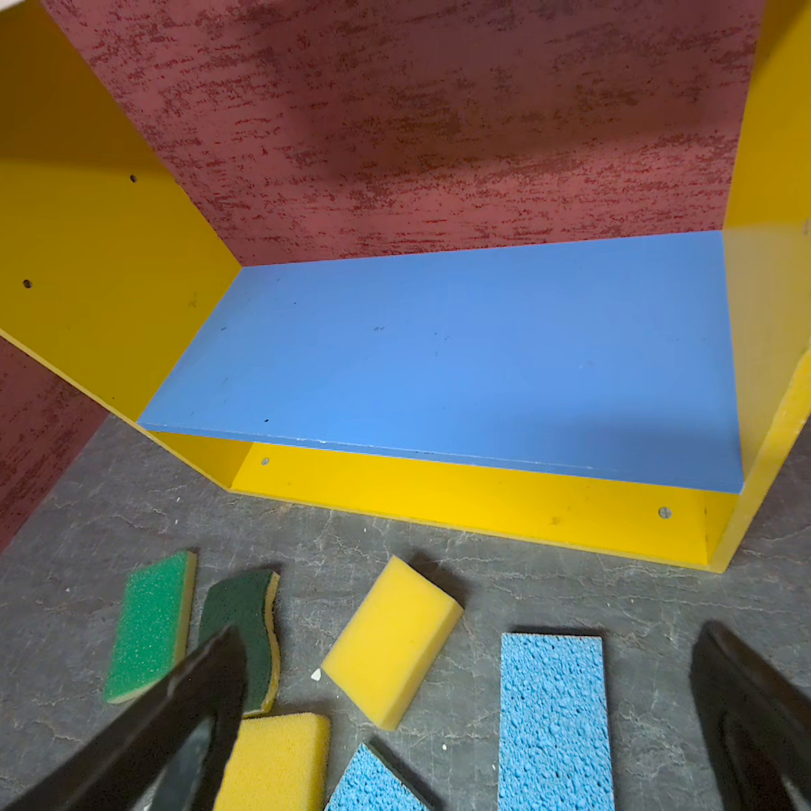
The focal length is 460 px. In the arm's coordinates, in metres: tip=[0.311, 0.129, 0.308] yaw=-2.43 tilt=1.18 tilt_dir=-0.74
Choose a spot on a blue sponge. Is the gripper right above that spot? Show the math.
Blue sponge: pixel (557, 764)
Going straight down, the gripper lands at: (580, 761)
Error right in the picture ≈ -0.016 m
Error up in the picture ≈ -0.001 m
Picture right, in the arm's axes = (cos(yaw), sin(yaw)) = (cos(-2.43), sin(-2.43)) = (-0.757, -0.653)
Picture up, in the arm's axes = (-sin(yaw), cos(yaw)) = (0.653, -0.757)
Move = error right × picture right + error up × picture up = -0.016 × (-0.757, -0.653) + (-0.001) × (0.653, -0.757) = (0.011, 0.011) m
Goal = tip + move = (0.311, 0.129) + (0.011, 0.011) = (0.322, 0.140) m
Distance to move = √(0.011² + 0.011²) = 0.016 m
Lined up (within 0.02 m)? 0.016 < 0.02, so yes
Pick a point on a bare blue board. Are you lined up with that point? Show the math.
Bare blue board: pixel (552, 359)
Going straight down, the gripper lands at: (580, 761)
Error right in the picture ≈ 0.025 m, ignoring height (the point only appears left of the landing spot because of the viewpoint)
Error up in the picture ≈ 0.207 m
Picture right, in the arm's axes = (cos(yaw), sin(yaw)) = (cos(-2.43), sin(-2.43)) = (-0.757, -0.653)
Picture up, in the arm's axes = (-sin(yaw), cos(yaw)) = (0.653, -0.757)
Move = error right × picture right + error up × picture up = 0.025 × (-0.757, -0.653) + 0.207 × (0.653, -0.757) = (0.116, -0.173) m
Goal = tip + move = (0.311, 0.129) + (0.116, -0.173) = (0.427, -0.044) m
Distance to move = √(0.116² + (-0.173)²) = 0.208 m
Lined up (within 0.02 m)? 0.208 ≥ 0.02, so no
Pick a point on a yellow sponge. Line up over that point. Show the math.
Yellow sponge: pixel (390, 643)
Going straight down, the gripper lands at: (580, 761)
Error right in the picture ≈ -0.135 m
Error up in the picture ≈ 0.070 m
Picture right, in the arm's axes = (cos(yaw), sin(yaw)) = (cos(-2.43), sin(-2.43)) = (-0.757, -0.653)
Picture up, in the arm's axes = (-sin(yaw), cos(yaw)) = (0.653, -0.757)
Move = error right × picture right + error up × picture up = -0.135 × (-0.757, -0.653) + 0.070 × (0.653, -0.757) = (0.148, 0.035) m
Goal = tip + move = (0.311, 0.129) + (0.148, 0.035) = (0.459, 0.164) m
Distance to move = √(0.148² + 0.035²) = 0.152 m
Lined up to begin with (within 0.02 m)? 0.152 ≥ 0.02, so no
